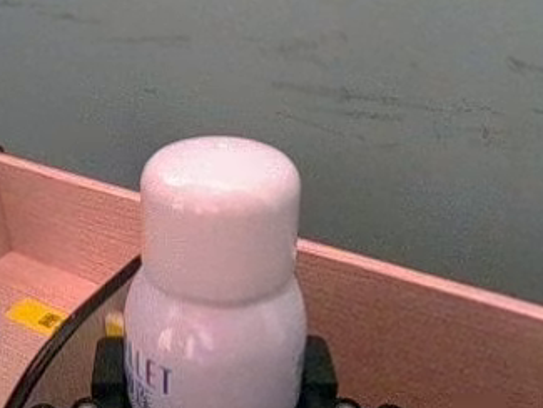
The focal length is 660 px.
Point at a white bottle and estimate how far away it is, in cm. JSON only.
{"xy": [213, 303], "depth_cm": 12.9}
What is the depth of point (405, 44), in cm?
25.6
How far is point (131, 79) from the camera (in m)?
0.354
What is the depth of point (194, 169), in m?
0.129
